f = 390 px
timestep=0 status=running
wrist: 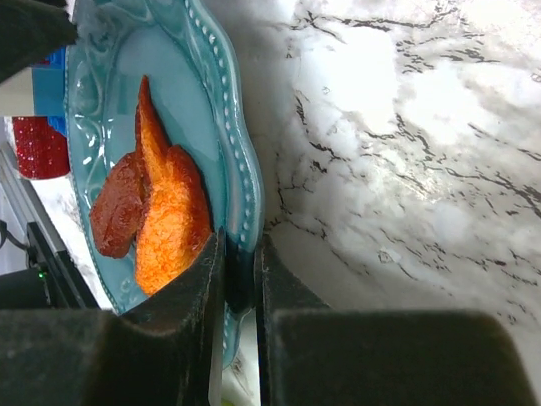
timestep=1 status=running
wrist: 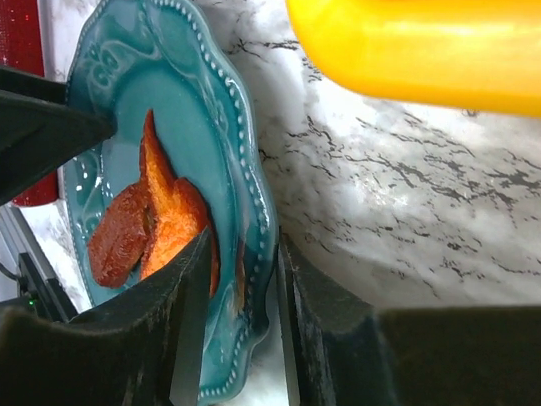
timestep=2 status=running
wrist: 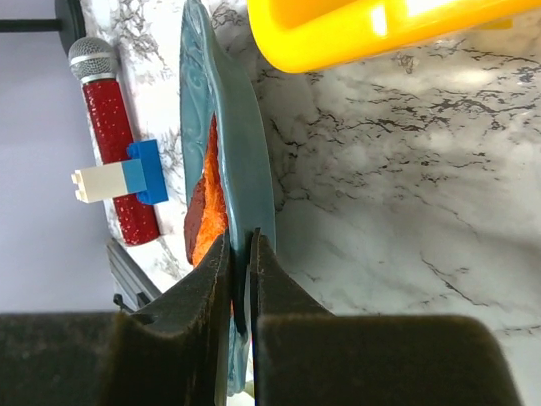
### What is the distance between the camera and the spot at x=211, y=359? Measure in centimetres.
6.6

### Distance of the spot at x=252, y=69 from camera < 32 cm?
yes

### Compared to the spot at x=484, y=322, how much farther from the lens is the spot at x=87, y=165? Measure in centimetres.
52.6

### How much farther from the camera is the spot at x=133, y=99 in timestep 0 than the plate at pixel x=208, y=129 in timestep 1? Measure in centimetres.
4.3

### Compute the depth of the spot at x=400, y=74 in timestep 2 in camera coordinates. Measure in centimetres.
15.1

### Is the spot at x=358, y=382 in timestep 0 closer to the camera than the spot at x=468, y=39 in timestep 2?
yes

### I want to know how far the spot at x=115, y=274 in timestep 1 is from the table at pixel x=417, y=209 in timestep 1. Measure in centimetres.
16.9

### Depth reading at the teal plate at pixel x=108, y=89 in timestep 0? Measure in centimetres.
22.7

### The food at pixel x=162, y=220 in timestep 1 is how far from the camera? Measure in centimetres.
18.0

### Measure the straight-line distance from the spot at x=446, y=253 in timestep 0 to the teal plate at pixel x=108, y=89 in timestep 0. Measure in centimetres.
20.4

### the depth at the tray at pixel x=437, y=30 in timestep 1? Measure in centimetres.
4.2

